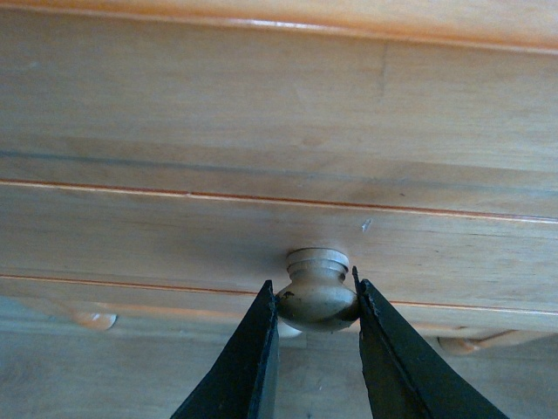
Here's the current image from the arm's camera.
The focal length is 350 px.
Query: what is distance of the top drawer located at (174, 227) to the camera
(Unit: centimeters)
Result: 8.5
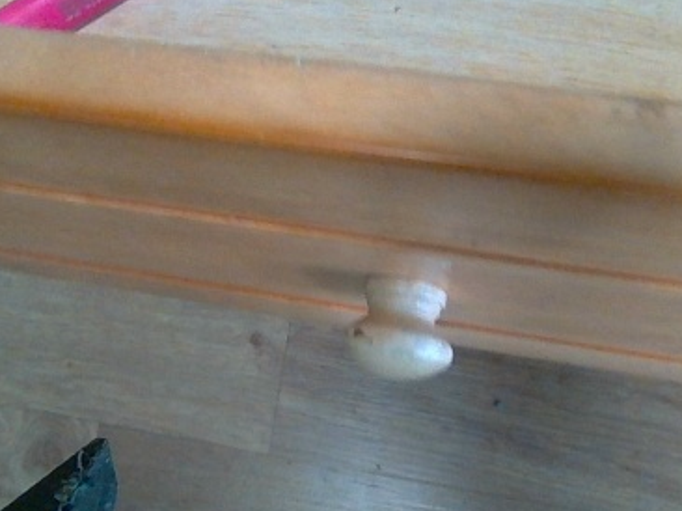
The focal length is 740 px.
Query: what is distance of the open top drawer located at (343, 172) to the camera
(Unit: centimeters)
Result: 11.3
